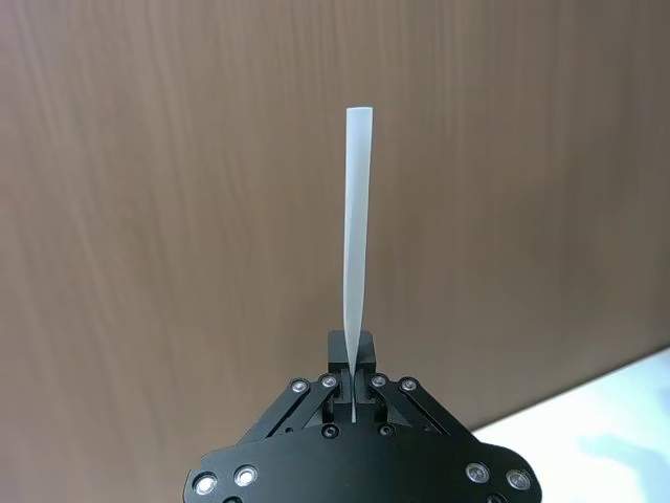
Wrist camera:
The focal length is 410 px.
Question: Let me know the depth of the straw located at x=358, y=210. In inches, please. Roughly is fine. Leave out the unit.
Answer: 6

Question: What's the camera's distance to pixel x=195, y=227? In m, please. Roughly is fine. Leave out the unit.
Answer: 0.32

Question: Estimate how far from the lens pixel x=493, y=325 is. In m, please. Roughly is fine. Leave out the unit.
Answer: 0.47

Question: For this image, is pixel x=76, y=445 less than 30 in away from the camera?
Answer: yes

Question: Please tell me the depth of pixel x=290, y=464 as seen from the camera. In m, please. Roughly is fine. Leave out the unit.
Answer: 0.11

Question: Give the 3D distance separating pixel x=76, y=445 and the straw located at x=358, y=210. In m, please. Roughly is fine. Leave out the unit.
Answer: 0.33

